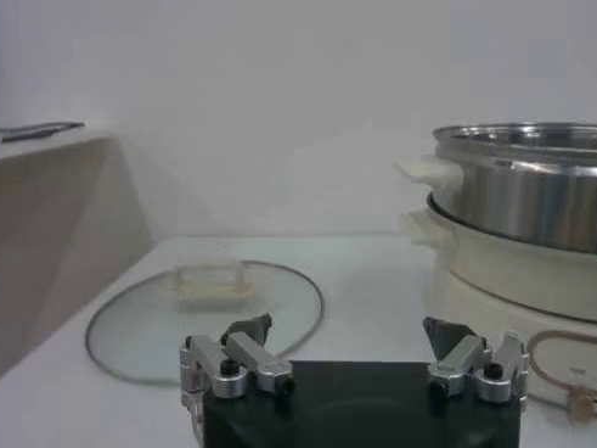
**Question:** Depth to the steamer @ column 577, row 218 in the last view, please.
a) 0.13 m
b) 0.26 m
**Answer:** b

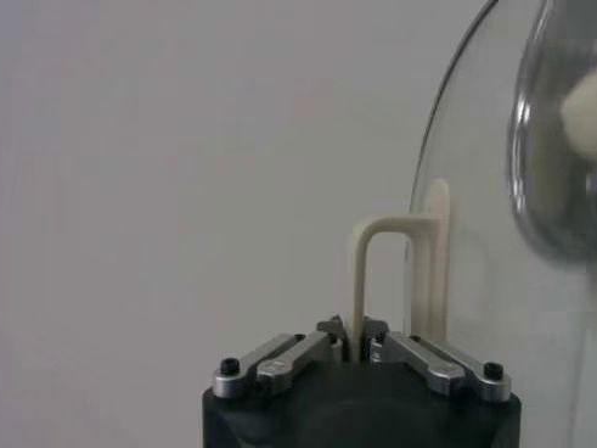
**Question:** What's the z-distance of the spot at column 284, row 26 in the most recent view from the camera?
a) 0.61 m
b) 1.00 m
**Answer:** a

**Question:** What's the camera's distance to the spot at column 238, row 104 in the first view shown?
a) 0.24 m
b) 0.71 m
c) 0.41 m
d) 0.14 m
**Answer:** b

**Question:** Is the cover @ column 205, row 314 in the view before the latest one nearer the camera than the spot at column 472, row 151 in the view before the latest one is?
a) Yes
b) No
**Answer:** b

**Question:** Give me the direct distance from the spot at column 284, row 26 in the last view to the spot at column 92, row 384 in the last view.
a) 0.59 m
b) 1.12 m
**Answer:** a

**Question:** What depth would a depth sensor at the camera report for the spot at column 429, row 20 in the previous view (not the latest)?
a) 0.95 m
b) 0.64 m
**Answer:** b

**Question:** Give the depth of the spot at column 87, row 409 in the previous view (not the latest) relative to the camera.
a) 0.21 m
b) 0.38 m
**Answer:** b

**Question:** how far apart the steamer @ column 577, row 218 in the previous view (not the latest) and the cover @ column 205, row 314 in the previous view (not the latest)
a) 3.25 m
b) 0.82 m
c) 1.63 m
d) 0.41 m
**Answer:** d

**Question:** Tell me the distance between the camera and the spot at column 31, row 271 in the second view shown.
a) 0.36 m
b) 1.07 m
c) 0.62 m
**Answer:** c

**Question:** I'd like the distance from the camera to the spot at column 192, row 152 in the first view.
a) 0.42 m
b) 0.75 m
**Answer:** b

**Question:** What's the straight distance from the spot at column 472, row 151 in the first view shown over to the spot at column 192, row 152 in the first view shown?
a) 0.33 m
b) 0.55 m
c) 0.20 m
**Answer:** b

